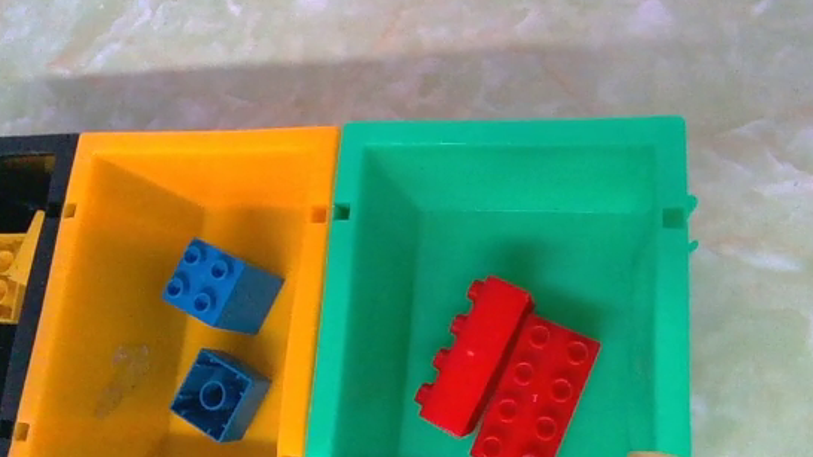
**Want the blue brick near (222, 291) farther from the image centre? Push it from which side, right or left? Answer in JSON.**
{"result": "right"}

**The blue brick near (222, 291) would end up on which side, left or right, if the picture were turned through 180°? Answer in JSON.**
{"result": "right"}

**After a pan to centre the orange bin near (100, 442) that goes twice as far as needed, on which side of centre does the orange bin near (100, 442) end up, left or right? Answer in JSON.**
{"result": "right"}

